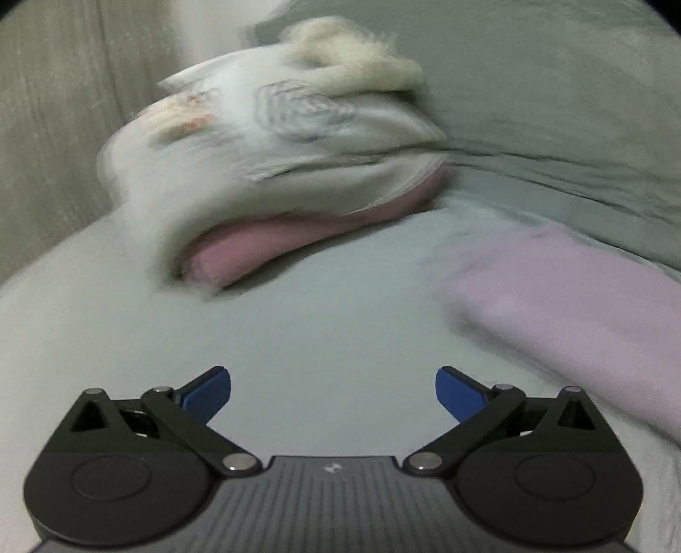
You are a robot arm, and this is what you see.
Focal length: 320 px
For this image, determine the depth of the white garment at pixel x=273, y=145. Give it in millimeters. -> approx. 400 mm
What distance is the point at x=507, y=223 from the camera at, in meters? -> approx. 0.467 m
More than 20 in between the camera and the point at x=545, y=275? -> no
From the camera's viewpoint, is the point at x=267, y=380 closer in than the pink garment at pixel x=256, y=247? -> yes
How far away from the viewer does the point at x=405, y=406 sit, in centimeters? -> approx. 26.6 cm
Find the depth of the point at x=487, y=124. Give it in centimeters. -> approx. 47.4 cm
